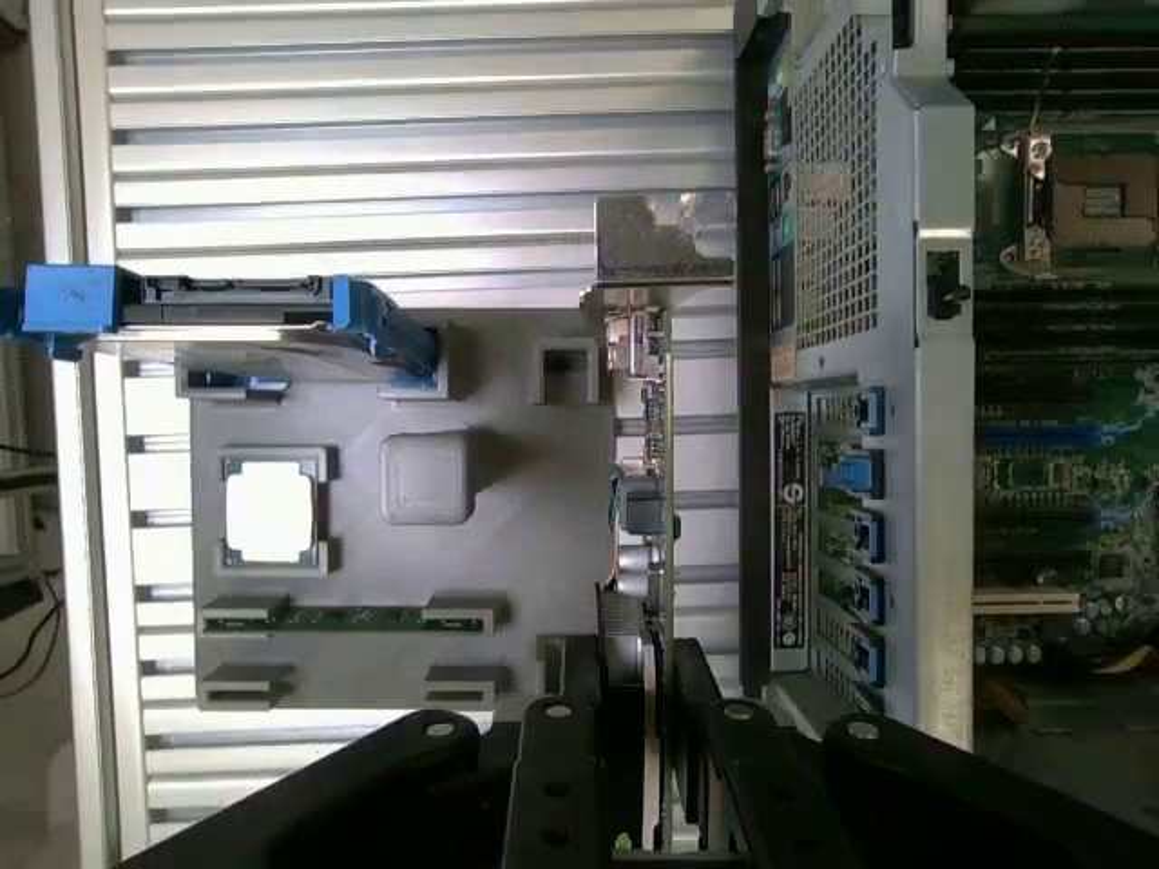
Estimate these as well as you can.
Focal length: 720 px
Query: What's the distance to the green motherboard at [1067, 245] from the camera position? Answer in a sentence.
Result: The depth is 347 millimetres.
